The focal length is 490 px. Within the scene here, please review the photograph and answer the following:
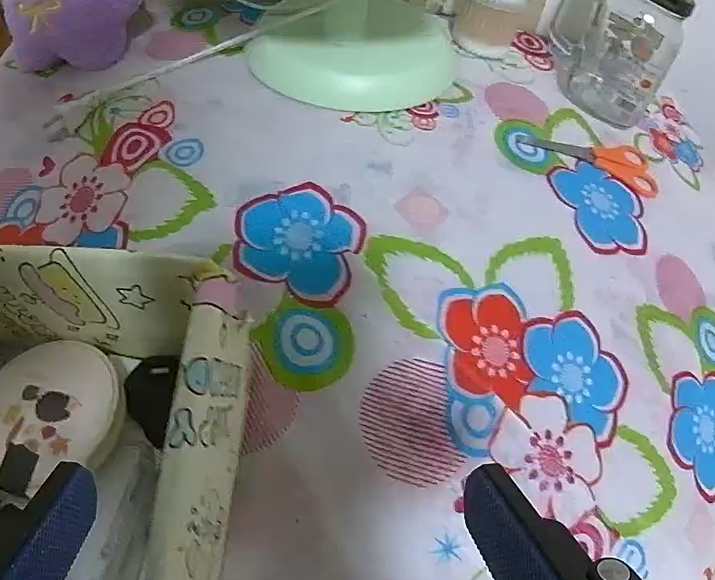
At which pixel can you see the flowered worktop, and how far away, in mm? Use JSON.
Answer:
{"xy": [441, 427], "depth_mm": 231}

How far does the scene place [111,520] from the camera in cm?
14.0

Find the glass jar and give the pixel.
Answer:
[627,55]

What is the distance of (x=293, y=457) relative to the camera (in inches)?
8.47

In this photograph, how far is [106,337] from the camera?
0.186 meters

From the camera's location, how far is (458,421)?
233mm

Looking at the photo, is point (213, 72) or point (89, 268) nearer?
point (89, 268)

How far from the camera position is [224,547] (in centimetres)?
17.3

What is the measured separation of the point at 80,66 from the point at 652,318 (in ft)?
1.578

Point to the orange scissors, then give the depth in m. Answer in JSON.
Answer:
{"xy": [611, 160], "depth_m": 0.346}

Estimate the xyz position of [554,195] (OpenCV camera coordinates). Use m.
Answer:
(0.139, -0.067, 0.317)

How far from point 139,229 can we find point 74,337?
0.097 m

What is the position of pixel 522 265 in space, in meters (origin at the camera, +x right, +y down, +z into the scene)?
(0.100, -0.016, 0.284)

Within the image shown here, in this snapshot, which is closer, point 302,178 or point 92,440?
point 92,440

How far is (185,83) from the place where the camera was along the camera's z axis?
1.113 ft

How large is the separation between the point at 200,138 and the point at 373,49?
5.89 inches

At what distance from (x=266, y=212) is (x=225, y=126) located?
85mm

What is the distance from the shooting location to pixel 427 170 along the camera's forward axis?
0.312 m

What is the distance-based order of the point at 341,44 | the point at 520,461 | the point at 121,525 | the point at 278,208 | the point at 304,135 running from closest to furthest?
the point at 121,525 < the point at 520,461 < the point at 278,208 < the point at 304,135 < the point at 341,44

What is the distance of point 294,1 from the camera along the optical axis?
369mm
